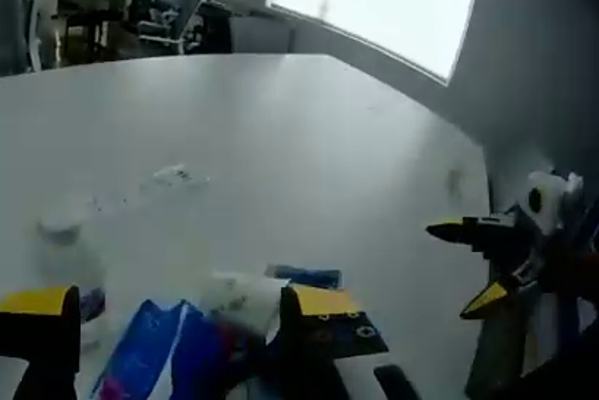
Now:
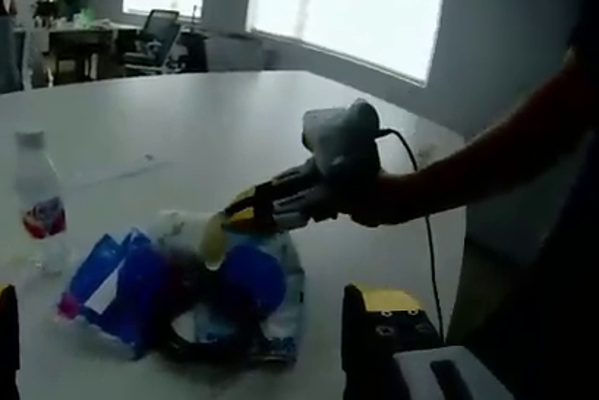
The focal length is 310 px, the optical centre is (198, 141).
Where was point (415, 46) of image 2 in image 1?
[441, 43]
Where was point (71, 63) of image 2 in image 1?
[80, 29]
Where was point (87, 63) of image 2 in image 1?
[97, 30]
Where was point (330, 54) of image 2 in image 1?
[353, 40]
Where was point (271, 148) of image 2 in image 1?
[313, 165]
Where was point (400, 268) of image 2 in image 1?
[437, 317]
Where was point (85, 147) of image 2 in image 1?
[105, 157]
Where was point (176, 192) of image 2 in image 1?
[216, 226]
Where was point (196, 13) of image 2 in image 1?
out of view
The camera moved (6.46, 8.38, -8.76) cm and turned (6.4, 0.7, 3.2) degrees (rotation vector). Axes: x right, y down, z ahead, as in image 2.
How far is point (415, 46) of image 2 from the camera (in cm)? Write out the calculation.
Same point in image 1: (441, 43)
Lens distortion: too large to triangulate
Depth by eye ≈ 160.3 cm
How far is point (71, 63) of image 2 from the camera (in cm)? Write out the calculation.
Same point in image 1: (80, 29)
Lens distortion: too large to triangulate
Depth by eye ≈ 304.4 cm
